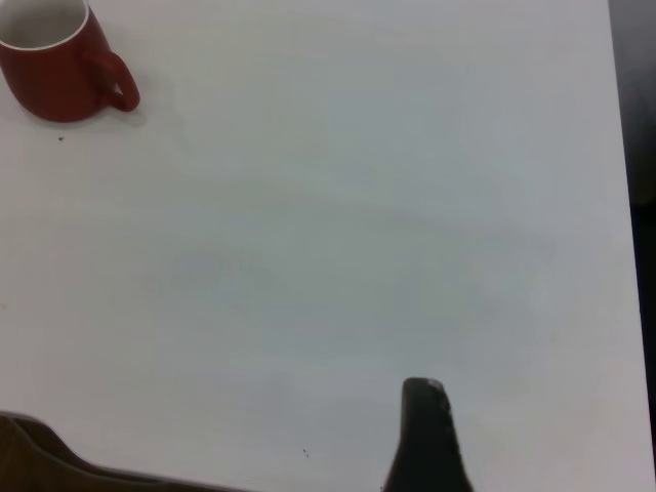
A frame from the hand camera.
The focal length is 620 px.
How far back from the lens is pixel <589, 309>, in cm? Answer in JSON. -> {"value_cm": 51.9}
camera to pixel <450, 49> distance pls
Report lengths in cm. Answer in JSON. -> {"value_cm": 65.3}
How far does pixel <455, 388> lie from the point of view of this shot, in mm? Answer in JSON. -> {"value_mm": 481}
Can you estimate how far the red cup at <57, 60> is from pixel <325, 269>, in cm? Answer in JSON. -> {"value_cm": 27.6}
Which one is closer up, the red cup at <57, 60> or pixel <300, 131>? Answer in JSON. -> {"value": "red cup at <57, 60>"}
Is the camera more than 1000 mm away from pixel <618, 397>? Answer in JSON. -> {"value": false}
